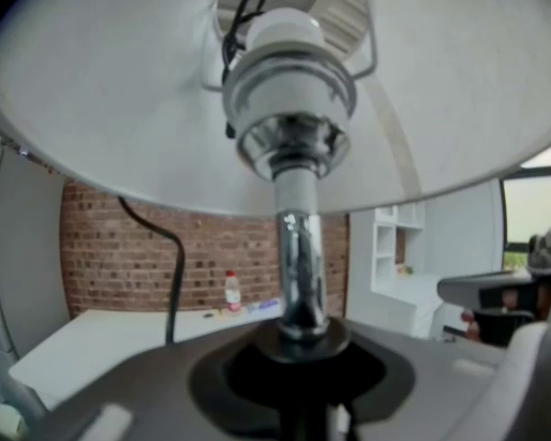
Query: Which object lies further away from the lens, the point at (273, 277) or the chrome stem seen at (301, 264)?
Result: the point at (273, 277)
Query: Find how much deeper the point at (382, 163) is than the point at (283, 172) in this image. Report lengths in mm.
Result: 45 millimeters
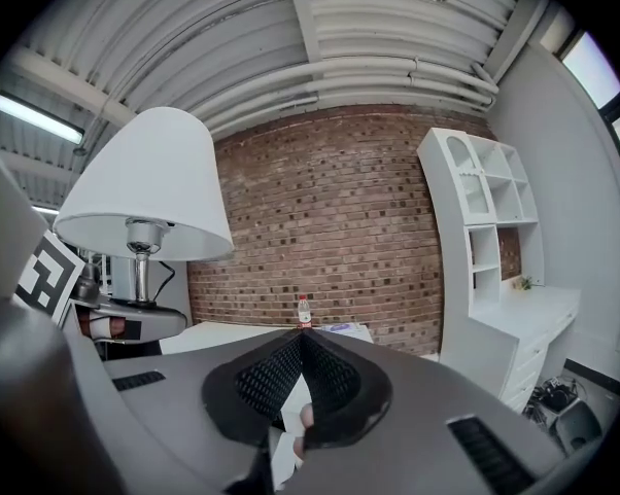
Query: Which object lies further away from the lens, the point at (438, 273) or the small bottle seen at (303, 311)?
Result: the point at (438, 273)
